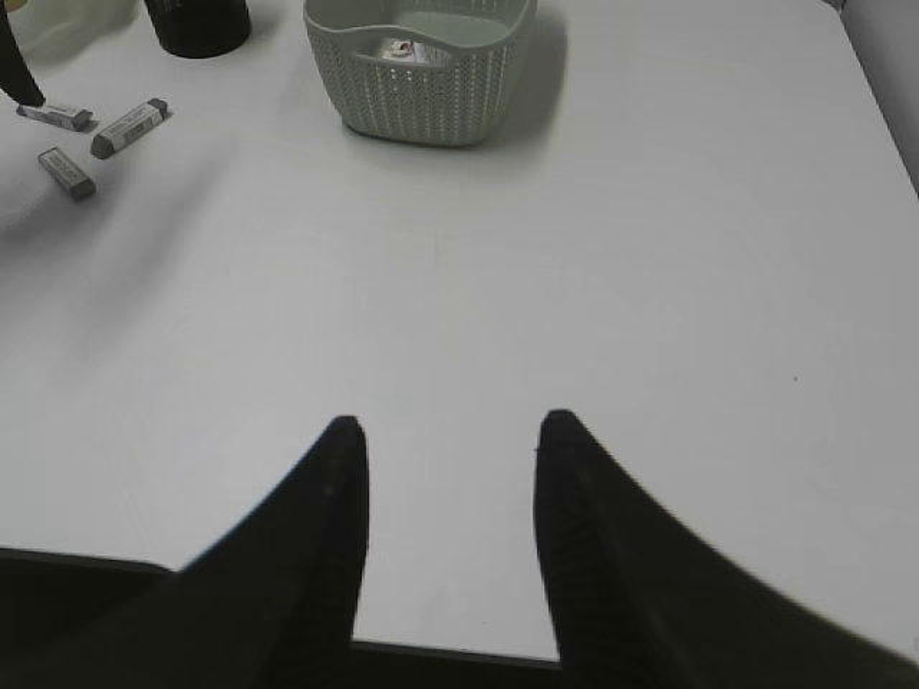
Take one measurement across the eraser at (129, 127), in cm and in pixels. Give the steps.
True span ≈ 6.4 cm
Opposite edges: (91, 153), (165, 104)
Span in the image = √((165 − 91)² + (153 − 104)²) = 89 px
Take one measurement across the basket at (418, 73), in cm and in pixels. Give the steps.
True span ≈ 13.6 cm
Opposite edges: (320, 73), (520, 73)
Span in the image = 520 − 320 = 200 px
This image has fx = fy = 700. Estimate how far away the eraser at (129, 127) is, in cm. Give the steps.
Depth = focal length × true span / span in the image = 700 × 6.4 / 89 = 50.3 cm
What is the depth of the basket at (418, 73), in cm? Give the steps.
Depth = focal length × true span / span in the image = 700 × 13.6 / 200 = 47.6 cm
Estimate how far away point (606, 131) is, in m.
0.52
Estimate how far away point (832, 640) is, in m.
0.06
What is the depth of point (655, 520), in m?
0.09
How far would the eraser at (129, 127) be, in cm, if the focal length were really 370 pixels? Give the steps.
Depth = focal length × true span / span in the image = 370 × 6.4 / 89 = 26.6 cm
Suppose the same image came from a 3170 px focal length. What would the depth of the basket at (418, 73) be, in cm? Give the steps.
Depth = focal length × true span / span in the image = 3170 × 13.6 / 200 = 215.6 cm
